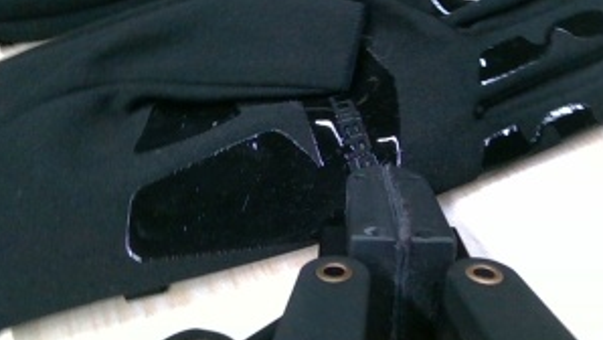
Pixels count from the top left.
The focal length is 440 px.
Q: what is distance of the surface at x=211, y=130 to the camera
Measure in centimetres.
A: 12.2
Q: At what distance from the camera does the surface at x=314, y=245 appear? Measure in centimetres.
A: 10.3
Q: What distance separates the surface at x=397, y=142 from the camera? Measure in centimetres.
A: 10.9
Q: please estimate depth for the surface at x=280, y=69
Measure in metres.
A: 0.130
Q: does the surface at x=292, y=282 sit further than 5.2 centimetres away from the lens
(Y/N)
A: Y.
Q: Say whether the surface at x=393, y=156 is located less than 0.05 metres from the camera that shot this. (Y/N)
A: N.
